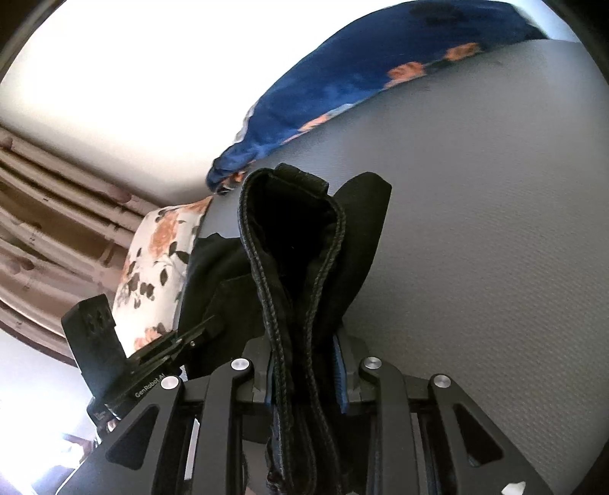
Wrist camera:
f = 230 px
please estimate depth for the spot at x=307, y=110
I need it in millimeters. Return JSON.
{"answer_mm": 344}
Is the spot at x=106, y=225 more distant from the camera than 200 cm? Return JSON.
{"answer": false}
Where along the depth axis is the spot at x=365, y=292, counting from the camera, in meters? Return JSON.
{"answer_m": 0.204}
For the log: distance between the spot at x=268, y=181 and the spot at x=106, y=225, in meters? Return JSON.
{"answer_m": 1.135}
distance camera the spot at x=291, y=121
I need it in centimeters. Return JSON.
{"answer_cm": 37.0}
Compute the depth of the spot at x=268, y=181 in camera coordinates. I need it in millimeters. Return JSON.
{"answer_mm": 100}
